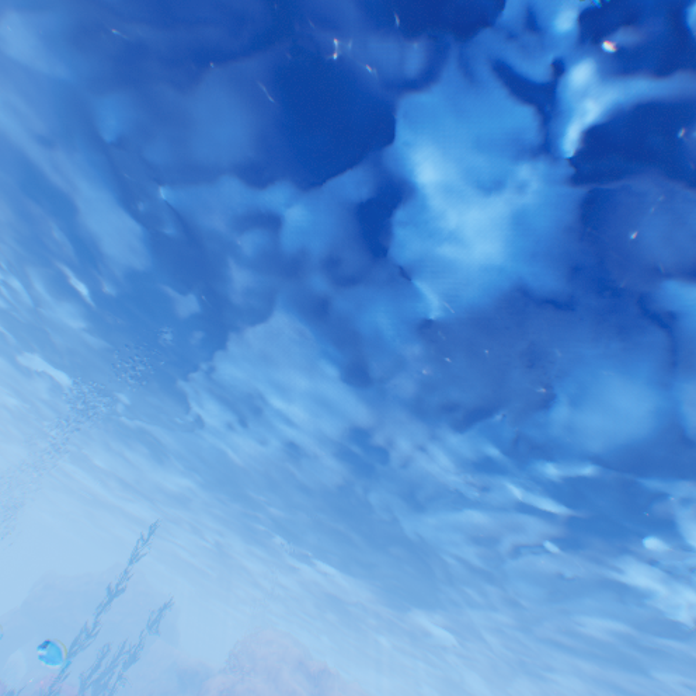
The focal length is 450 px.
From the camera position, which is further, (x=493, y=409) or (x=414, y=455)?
(x=414, y=455)

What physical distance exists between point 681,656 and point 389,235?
737 inches

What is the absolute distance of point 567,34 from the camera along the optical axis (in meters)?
5.76

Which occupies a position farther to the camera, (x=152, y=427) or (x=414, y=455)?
(x=152, y=427)

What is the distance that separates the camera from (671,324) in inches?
322

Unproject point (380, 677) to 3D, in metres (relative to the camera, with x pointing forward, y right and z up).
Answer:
(43.51, 2.86, -30.44)

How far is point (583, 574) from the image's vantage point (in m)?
15.6

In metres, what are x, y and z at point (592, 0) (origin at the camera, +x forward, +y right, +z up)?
(4.84, 2.62, 3.74)

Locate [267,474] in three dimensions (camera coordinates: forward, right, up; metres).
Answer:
(19.81, -3.61, -5.54)

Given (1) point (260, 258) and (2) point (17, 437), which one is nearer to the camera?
(1) point (260, 258)

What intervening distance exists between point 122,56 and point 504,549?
17877 mm

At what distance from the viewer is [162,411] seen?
19.3 m

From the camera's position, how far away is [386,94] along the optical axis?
6988 millimetres

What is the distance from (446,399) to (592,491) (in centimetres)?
453

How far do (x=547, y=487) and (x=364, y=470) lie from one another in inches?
233

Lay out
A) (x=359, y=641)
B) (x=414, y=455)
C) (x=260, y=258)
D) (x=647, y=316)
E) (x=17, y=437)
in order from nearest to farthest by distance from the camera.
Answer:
(x=647, y=316) → (x=260, y=258) → (x=414, y=455) → (x=17, y=437) → (x=359, y=641)

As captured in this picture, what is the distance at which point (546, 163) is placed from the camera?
6.95 metres

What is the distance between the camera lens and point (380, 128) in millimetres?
7392

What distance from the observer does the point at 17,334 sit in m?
19.4

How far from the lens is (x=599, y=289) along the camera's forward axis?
8151mm

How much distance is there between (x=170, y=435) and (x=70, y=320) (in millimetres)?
7182

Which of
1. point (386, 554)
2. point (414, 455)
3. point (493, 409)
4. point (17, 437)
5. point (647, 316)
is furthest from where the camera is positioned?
point (17, 437)

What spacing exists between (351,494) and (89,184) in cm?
1390
